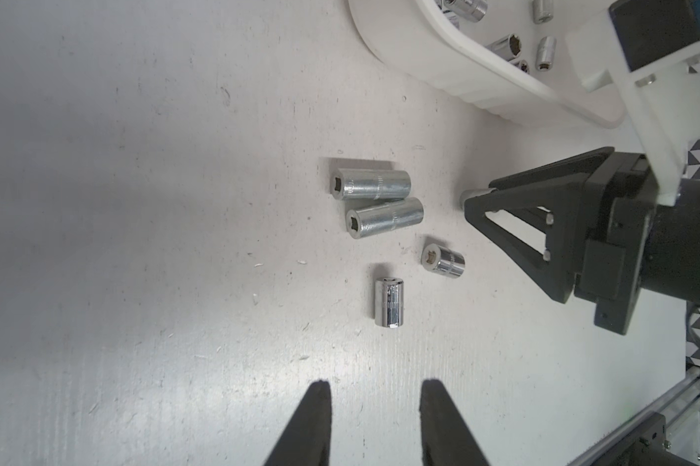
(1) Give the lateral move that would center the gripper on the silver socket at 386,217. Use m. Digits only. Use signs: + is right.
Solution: 0.020
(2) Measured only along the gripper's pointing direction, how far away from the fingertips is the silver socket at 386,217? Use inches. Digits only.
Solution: 4.3
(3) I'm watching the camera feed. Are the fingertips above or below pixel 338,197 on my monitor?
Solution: below
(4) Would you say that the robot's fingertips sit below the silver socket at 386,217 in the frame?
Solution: yes
